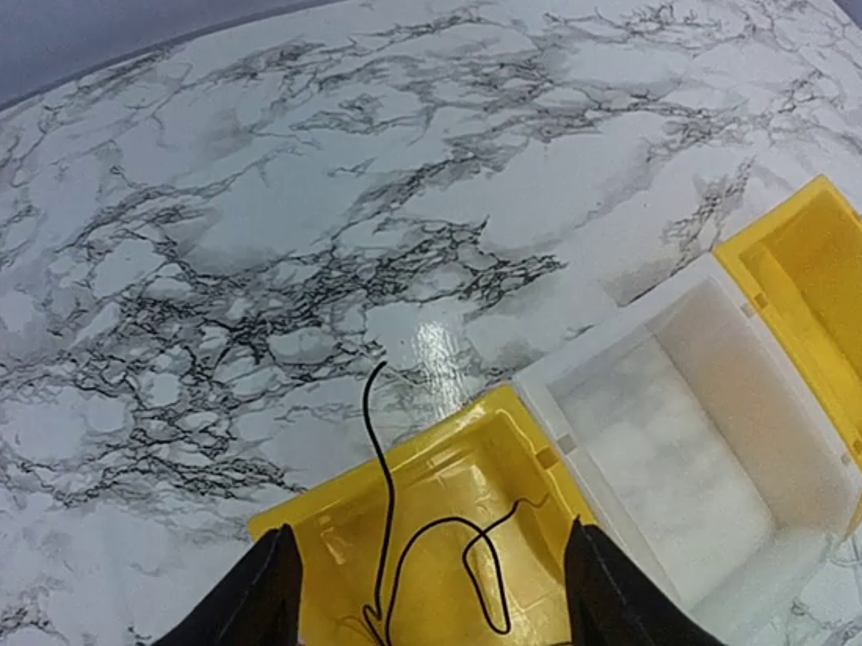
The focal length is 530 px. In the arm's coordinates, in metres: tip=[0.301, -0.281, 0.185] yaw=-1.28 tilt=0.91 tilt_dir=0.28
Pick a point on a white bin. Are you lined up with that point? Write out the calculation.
White bin: at (709, 461)
Spot straight below the gripper: (431, 543)
Gap right in the image ≈ 0.157 m
Gap up in the image ≈ 0.030 m
Image right, in the arm's axes = (cos(yaw), sin(yaw)) = (cos(-1.28), sin(-1.28)) = (0.287, -0.958)
Image up, in the arm's axes = (-sin(yaw), cos(yaw)) = (0.958, 0.287)
Move = gap right · image right + gap up · image up = 0.157 · (0.287, -0.958) + 0.030 · (0.958, 0.287) = (0.074, -0.142) m
Target = tip + move = (0.301, -0.281) + (0.074, -0.142) = (0.375, -0.423) m
Distance to move = √(0.074² + (-0.142)²) = 0.160 m
Lined up (within 0.02 m)? 0.160 ≥ 0.02, so no
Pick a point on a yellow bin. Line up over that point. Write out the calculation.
Yellow bin: at (811, 265)
Spot straight below the gripper: (431, 543)
Gap right in the image ≈ 0.252 m
Gap up in the image ≈ 0.142 m
Image right, in the arm's axes = (cos(yaw), sin(yaw)) = (cos(-1.28), sin(-1.28)) = (0.287, -0.958)
Image up, in the arm's axes = (-sin(yaw), cos(yaw)) = (0.958, 0.287)
Move = gap right · image right + gap up · image up = 0.252 · (0.287, -0.958) + 0.142 · (0.958, 0.287) = (0.208, -0.201) m
Target = tip + move = (0.301, -0.281) + (0.208, -0.201) = (0.509, -0.482) m
Distance to move = √(0.208² + (-0.201)²) = 0.289 m
Lined up already (within 0.02 m)? 0.289 ≥ 0.02, so no
